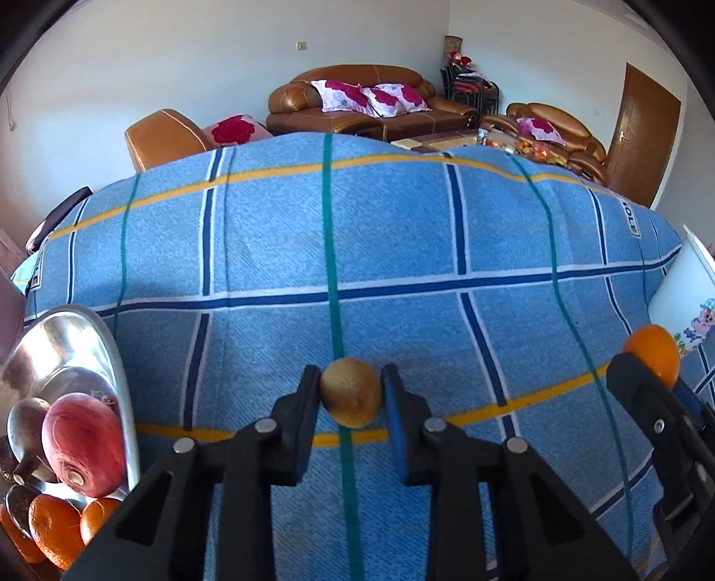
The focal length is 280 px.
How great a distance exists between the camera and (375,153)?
0.15 meters

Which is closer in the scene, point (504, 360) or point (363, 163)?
point (504, 360)

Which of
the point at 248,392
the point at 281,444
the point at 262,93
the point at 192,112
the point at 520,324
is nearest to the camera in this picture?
the point at 281,444

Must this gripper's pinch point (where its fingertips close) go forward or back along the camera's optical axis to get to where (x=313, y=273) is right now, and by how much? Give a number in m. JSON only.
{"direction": "forward", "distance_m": 0.023}

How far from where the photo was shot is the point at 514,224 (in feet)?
0.49

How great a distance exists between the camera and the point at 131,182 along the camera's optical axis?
0.15 metres

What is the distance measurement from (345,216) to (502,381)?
0.12 metres

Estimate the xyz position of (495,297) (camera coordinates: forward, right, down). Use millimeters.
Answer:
(152, 90, -5)

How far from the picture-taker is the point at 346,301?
15.2 cm

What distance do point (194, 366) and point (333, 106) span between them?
7.105 feet

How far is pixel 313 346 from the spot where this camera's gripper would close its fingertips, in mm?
24

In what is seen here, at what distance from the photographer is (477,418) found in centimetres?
11.1

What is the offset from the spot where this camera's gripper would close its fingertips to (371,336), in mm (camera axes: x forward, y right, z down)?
(10, 11, -19)

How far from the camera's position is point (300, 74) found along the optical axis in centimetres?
178.2

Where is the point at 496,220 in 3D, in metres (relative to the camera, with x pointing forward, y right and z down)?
(0.151, 0.093, -0.055)

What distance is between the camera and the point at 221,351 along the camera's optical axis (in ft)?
0.44

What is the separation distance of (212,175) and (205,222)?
0.115 ft

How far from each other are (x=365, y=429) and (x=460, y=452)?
5.4cm

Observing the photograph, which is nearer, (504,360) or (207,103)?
(504,360)

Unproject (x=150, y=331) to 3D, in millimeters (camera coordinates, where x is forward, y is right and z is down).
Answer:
(136, -123, 16)

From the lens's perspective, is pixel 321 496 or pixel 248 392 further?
pixel 248 392

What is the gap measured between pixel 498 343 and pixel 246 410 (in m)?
0.14

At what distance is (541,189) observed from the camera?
15.7cm

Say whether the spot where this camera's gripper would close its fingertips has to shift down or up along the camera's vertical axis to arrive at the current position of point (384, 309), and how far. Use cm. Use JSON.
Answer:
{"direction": "up", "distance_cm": 3.3}

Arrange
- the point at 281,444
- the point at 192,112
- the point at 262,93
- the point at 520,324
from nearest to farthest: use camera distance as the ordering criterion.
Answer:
the point at 281,444
the point at 520,324
the point at 192,112
the point at 262,93

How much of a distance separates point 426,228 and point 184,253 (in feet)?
0.50

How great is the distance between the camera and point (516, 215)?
151 mm
